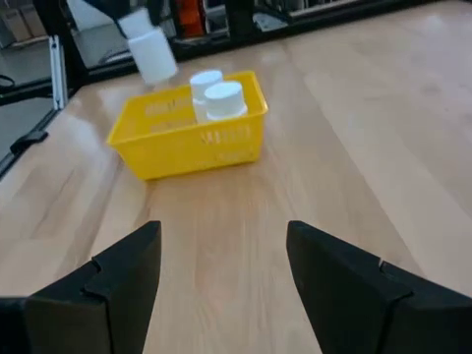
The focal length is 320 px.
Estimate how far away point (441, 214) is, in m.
0.22
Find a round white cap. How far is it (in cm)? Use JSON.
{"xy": [205, 79], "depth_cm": 33.2}
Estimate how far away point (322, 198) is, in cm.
25.9
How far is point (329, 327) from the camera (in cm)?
7.9
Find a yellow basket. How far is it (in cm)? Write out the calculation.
Pixel: (165, 146)
Edges: (114, 148), (266, 112)
Size in pixels = √((266 - 114)² + (148 - 112)²) = 156 px
Actual size ≈ 14.4 cm
Depth = focal length × actual size / size in pixels = 320 × 14.4 / 156 = 29.5 cm
